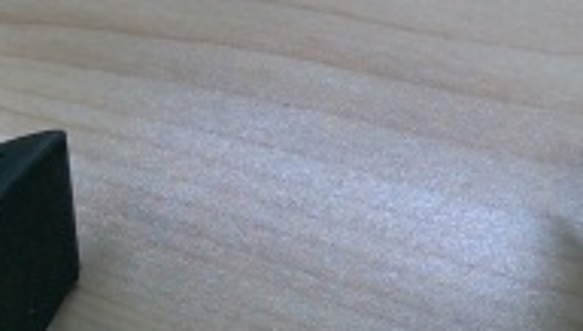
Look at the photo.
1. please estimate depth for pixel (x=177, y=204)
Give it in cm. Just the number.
14.7
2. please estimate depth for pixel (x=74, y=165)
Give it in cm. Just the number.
15.3
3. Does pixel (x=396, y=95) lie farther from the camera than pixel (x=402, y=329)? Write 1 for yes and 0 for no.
1
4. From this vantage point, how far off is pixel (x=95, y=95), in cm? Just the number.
15.9
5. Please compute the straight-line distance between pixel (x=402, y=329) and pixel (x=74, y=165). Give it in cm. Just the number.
8.2
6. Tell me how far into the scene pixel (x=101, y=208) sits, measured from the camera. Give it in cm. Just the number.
14.8
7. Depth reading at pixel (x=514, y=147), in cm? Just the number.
15.2
